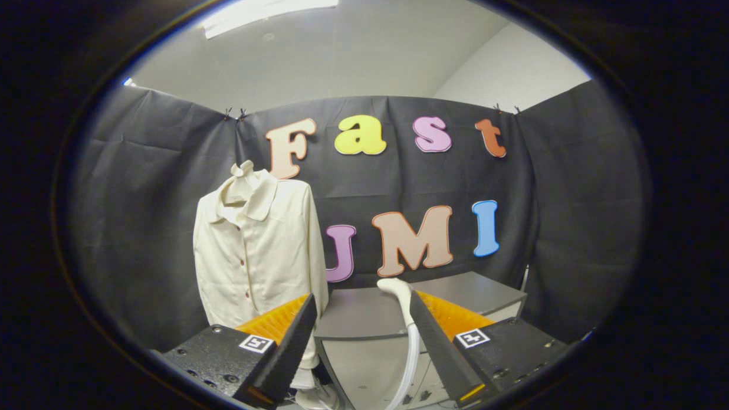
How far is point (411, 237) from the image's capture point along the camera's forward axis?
766 millimetres

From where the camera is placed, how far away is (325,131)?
0.822m

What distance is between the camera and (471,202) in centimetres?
77.5

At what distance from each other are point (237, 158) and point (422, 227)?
99.0 cm

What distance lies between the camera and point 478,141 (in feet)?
2.650

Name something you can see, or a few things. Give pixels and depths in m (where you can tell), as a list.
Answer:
- cream button-up shirt (258,248): 0.389 m
- grey table (467,292): 0.452 m
- steamer (314,396)

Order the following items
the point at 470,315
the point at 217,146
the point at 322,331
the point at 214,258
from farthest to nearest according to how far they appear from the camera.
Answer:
the point at 217,146
the point at 214,258
the point at 322,331
the point at 470,315

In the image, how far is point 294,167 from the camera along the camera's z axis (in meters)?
0.801

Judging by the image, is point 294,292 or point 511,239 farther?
point 511,239

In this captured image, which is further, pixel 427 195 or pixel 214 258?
pixel 427 195

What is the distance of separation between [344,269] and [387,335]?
1.632 ft

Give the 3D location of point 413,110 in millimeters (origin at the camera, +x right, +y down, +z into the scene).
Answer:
(243, -550, 828)

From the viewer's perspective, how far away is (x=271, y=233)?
1.316 ft

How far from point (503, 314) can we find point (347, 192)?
74.7 centimetres

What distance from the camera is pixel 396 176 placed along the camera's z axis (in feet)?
2.598

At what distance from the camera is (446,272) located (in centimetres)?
74.9

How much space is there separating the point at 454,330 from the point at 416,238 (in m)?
0.714

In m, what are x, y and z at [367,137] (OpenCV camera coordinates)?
(0.014, -0.353, 0.814)
